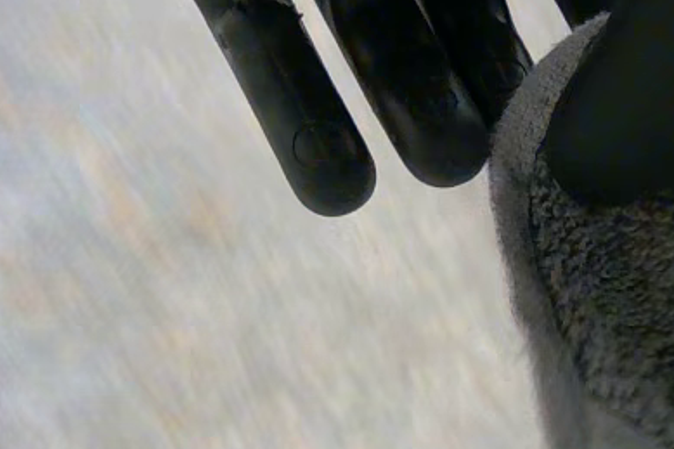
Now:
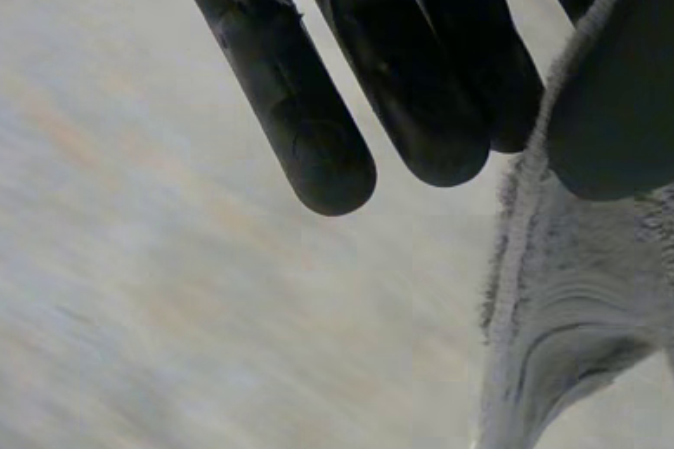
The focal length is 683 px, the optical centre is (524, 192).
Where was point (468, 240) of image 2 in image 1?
[349, 309]
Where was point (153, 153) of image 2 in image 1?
[70, 129]
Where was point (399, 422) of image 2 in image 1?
out of view
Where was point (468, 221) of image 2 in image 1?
[355, 292]
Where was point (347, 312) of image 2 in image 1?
[208, 343]
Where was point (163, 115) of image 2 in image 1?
[95, 96]
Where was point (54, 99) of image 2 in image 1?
out of view
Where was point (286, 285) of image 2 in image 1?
[158, 299]
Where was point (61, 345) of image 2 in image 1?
out of view
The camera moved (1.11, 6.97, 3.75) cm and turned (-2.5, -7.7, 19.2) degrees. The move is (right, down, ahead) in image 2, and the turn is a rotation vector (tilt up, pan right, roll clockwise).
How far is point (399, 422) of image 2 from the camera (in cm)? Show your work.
Same point in image 1: out of view, so can't triangulate
Depth ≈ 56.1 cm
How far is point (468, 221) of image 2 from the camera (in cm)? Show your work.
Same point in image 1: (355, 292)
Lens distortion: small
Without the rotation = (355, 292) rotated by (2.5, 7.7, -19.2) degrees = (485, 294)
Shift in y = 294 - 221 = 73 px
Pixels from centre = 294 - 192 = 102 px
Depth = (focal length · move down - pixels from centre · move ahead) / shift = (683 · 6.97 - 102 · 3.75) / 73 = (4760.51 - 382.5) / 73 = 4378.01 / 73 = 60.0 cm
